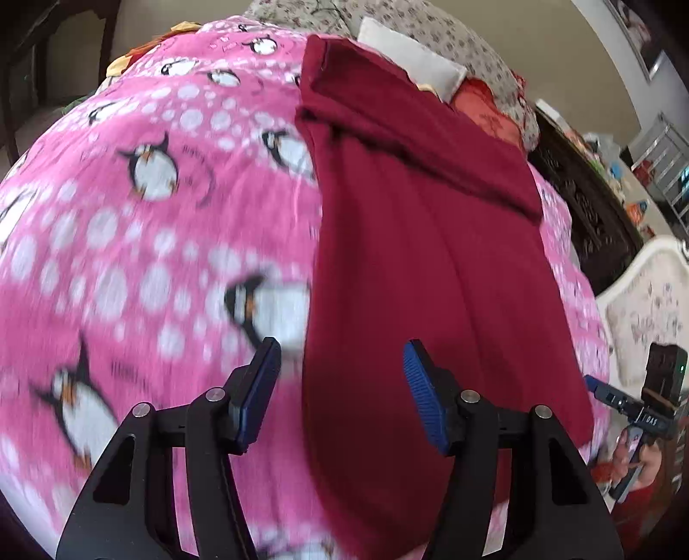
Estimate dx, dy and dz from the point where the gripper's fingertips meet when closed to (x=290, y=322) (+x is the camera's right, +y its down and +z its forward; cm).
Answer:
(-2.7, -1.3, 0.7)

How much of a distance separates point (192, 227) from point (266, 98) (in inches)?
6.35

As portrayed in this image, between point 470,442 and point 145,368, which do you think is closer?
point 470,442

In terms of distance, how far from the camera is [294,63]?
0.793 ft

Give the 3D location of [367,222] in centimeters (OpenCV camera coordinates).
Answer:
(1.9, -4.3, 18.5)

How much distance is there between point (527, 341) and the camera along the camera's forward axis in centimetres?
20.5

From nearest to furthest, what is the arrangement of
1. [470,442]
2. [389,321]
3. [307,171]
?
[470,442] → [389,321] → [307,171]

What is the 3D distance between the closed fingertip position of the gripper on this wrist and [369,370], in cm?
2.1

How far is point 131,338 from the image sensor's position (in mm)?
90

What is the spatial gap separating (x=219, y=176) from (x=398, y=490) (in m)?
0.217

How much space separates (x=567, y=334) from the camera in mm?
243

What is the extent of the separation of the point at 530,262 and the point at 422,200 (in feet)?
0.565

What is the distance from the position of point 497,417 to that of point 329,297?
103 mm

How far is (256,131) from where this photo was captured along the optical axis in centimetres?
18.3

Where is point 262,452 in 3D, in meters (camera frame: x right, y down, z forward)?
(-0.037, 0.079, 0.102)

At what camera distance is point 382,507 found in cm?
10.2

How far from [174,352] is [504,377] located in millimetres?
224

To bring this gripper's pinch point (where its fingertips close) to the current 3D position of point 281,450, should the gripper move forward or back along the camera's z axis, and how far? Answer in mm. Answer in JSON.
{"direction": "back", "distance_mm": 25}

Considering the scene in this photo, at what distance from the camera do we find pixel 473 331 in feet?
0.586

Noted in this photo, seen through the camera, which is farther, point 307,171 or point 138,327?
point 307,171

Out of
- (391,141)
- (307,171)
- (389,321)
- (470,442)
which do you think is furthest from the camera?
(391,141)

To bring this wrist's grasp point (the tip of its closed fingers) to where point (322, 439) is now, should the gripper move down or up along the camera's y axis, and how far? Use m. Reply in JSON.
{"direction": "down", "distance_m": 0.042}

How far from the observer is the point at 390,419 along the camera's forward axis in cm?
12.8

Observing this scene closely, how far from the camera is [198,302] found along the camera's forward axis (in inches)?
4.56

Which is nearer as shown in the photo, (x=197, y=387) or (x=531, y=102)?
(x=197, y=387)

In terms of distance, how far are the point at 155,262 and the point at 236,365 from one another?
66 mm

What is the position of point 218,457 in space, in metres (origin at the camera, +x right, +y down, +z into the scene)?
(-0.030, 0.043, 0.050)
